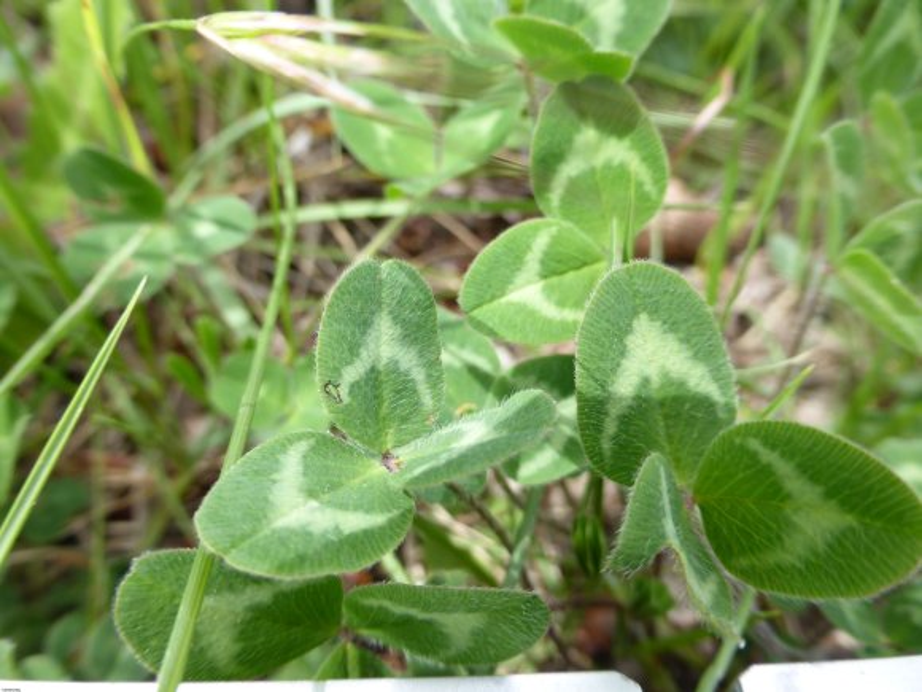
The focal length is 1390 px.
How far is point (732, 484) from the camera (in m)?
0.133
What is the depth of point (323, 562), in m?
0.121
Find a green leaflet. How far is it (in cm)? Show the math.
Pixel: (224, 616)
Endpoints: (115, 606), (337, 627)
Size in pixels = √((337 - 115)² + (627 - 606)²) = 223 px
Physical size ≈ 2.2 cm
Depth = focal length · physical size / size in pixels = 1390 · 2.2 / 223 = 13.7 cm
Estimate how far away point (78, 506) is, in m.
0.195
